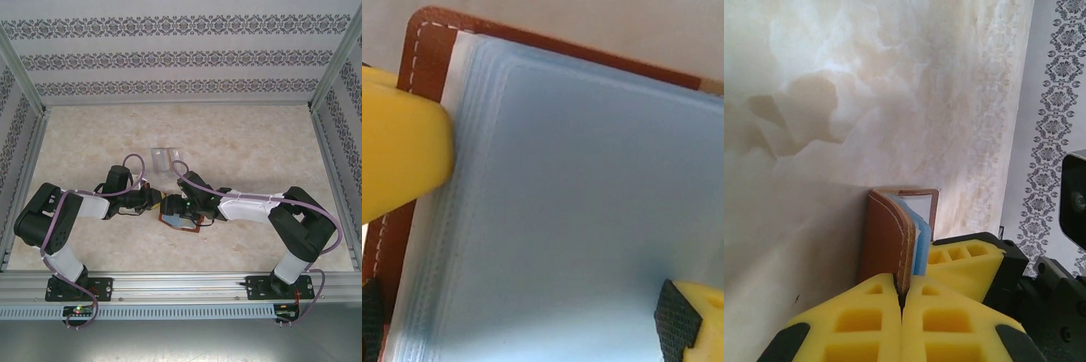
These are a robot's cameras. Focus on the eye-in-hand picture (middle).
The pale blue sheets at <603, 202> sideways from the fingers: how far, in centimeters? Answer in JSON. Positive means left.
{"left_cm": -1.6}
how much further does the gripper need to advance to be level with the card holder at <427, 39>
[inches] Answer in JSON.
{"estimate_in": 0.4}
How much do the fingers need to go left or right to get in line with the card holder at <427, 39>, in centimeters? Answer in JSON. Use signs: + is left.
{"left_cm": 1.7}
